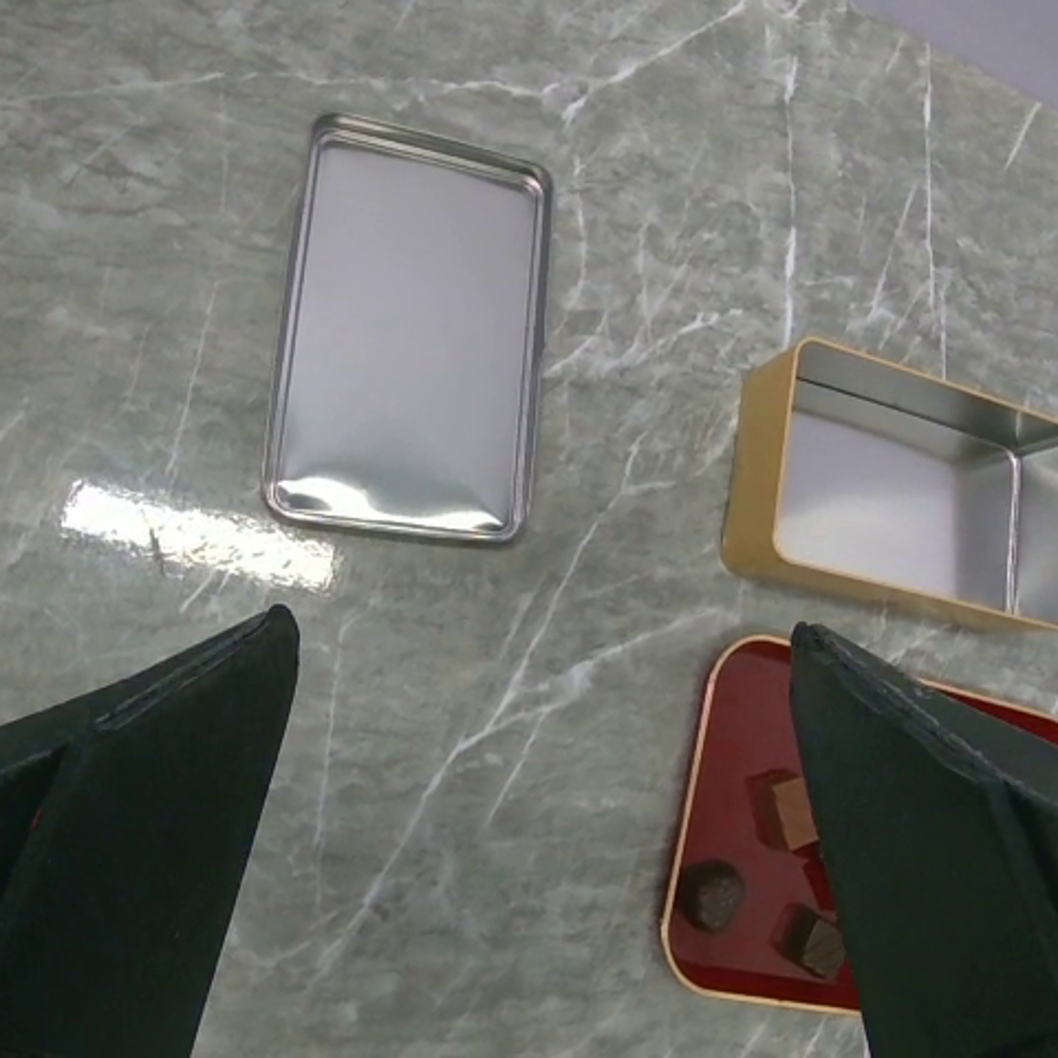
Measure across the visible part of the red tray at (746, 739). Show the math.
Actual size ≈ 14.8 cm
Edges: (705, 691), (767, 1002)
Apparent size = √((767 - 705)² + (1002 - 691)²) = 317 px
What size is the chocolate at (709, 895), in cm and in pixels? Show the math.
Actual size ≈ 3.2 cm
Edges: (677, 895), (743, 895)
Apparent size = 743 - 677 = 66 px
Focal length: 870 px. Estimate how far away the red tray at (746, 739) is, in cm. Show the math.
Depth = focal length × actual size / apparent size = 870 × 14.8 / 317 = 40.6 cm
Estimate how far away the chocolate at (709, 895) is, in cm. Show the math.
Depth = focal length × actual size / apparent size = 870 × 3.2 / 66 = 42.2 cm
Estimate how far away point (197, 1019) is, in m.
0.11
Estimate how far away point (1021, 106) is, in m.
0.57
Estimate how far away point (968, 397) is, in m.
0.46
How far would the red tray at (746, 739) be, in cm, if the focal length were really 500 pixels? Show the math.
Depth = focal length × actual size / apparent size = 500 × 14.8 / 317 = 23.3 cm
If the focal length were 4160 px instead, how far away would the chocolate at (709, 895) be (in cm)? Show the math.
Depth = focal length × actual size / apparent size = 4160 × 3.2 / 66 = 201.7 cm
